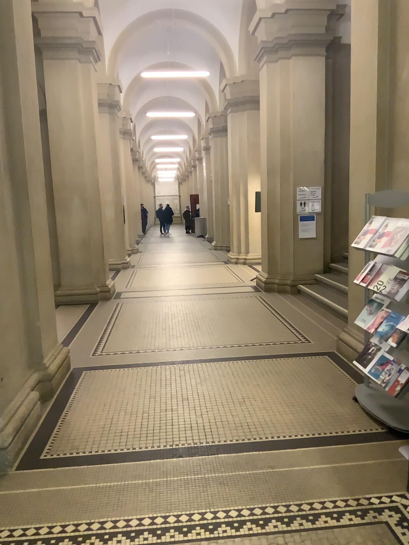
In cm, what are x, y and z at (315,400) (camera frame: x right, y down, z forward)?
(87, 105, 353)

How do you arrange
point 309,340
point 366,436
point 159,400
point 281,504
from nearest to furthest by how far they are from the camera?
1. point 281,504
2. point 366,436
3. point 159,400
4. point 309,340

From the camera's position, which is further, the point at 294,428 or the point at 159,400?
the point at 159,400

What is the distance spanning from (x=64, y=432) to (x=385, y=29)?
3.99 meters

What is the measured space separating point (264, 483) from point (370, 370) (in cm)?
127

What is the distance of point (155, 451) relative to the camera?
286 cm

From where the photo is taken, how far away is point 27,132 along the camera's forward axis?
364cm

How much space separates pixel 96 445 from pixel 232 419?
967 millimetres

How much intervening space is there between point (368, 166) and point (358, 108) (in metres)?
0.58

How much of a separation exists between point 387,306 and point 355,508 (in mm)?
1342

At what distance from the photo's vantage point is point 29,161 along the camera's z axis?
3.66 metres

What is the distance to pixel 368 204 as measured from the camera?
3.95m

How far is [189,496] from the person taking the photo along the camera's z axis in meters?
2.41

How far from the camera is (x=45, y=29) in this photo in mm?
4125

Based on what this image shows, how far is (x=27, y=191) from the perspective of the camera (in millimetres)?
3646

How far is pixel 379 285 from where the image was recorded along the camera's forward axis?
10.5 feet

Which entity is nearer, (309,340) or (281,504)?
(281,504)

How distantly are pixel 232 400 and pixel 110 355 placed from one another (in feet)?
5.47

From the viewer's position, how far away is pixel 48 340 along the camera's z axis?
398 centimetres

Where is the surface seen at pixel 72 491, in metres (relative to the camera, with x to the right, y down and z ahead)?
(-0.72, 1.24, 2.48)

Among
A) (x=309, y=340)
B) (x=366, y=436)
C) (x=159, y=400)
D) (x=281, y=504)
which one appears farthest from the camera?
(x=309, y=340)

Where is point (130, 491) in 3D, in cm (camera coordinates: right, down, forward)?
(-40, 123, 246)
